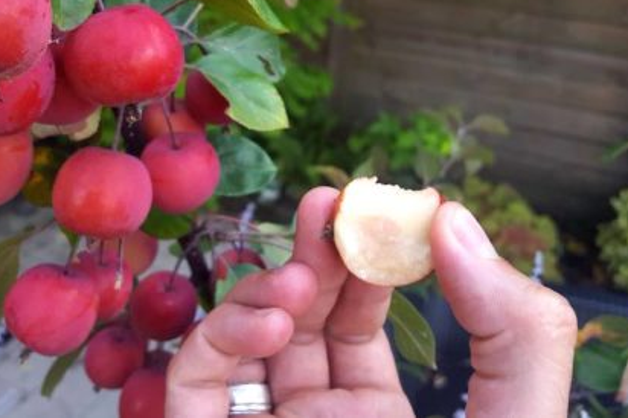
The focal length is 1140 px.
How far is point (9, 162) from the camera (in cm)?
35.4
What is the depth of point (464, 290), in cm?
33.6
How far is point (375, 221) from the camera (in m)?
0.366
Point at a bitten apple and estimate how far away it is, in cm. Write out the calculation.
Position in the image: (384, 231)
Edges: (352, 180), (415, 281)
Size in the image = sqrt((415 - 352)^2 + (281 - 180)^2) = 119 px
True size: about 3.8 cm
Depth = focal length * true size / size in the image = 1140 * 3.8 / 119 = 36.4 cm
